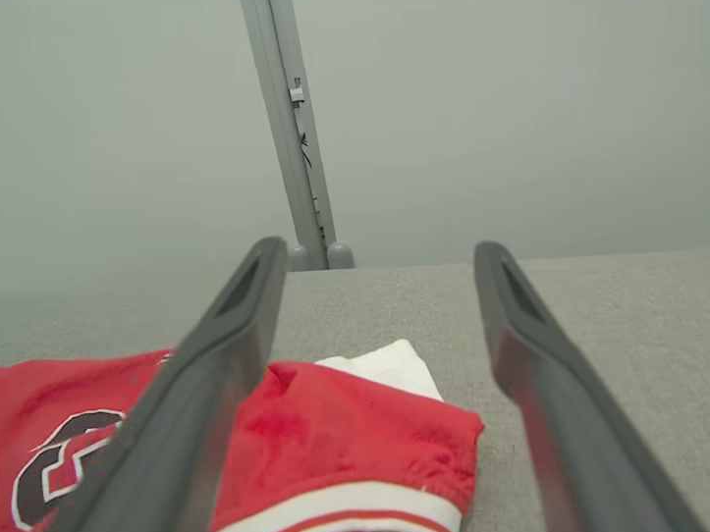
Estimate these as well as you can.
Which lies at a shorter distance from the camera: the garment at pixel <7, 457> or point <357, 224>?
It looks like the garment at pixel <7, 457> is nearer.
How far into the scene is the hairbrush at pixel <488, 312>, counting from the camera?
I can't tell, because I don't see any hairbrush.
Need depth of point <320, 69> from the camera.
64.9 centimeters from the camera.
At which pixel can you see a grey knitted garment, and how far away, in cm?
I'd need a view that shows the grey knitted garment, and this one doesn't.
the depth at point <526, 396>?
Roughly 7.8 centimeters from the viewpoint.
